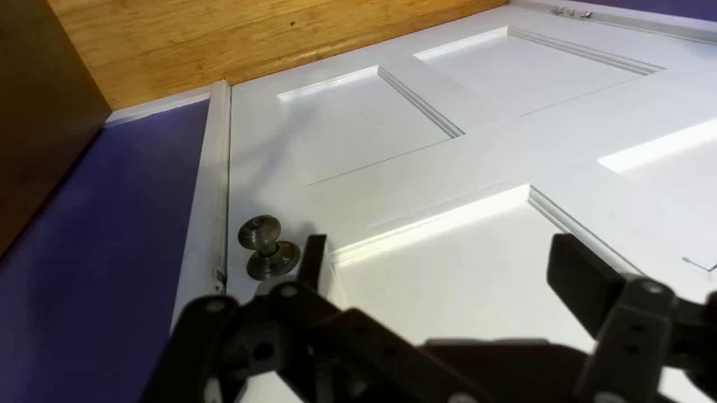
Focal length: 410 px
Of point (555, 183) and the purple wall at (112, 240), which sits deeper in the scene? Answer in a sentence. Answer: Comparing the purple wall at (112, 240) and point (555, 183), the more distant object is the purple wall at (112, 240).
